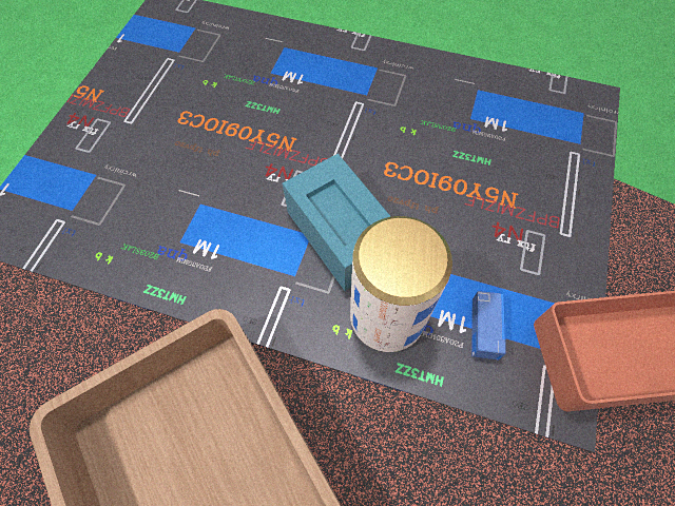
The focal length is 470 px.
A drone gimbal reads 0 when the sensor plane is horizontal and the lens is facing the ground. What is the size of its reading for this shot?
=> 27 degrees
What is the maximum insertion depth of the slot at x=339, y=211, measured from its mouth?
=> 0.007 m
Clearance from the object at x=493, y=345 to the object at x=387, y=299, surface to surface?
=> 0.041 m
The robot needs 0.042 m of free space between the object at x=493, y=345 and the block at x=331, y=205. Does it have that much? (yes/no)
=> yes
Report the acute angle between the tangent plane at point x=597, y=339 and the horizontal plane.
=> 0 degrees
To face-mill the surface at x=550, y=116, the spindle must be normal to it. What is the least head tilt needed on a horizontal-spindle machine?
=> 90 degrees
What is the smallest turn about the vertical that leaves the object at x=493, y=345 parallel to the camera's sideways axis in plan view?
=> 82 degrees
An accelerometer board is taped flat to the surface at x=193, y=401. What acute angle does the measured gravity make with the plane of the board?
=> 90 degrees
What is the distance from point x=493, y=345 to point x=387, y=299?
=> 0.136 m
